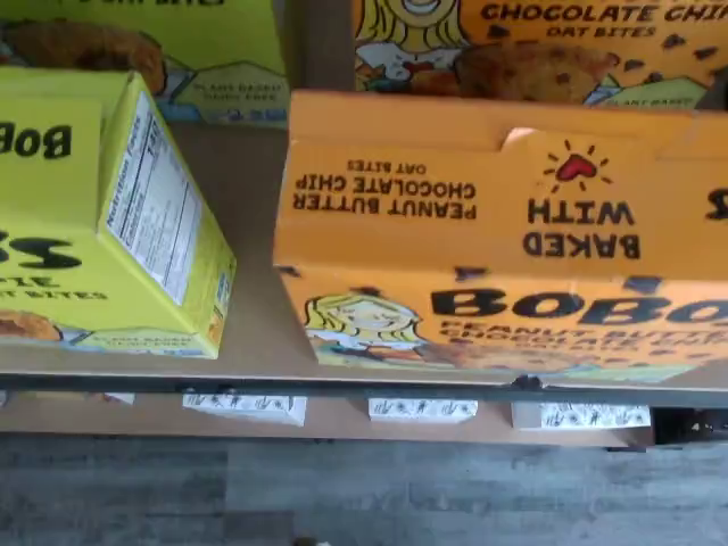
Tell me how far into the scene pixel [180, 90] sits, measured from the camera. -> 12.2 inches
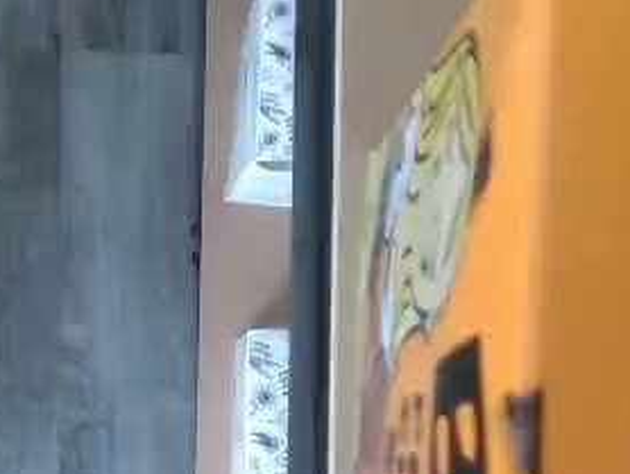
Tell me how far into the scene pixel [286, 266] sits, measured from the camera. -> 36.0 inches
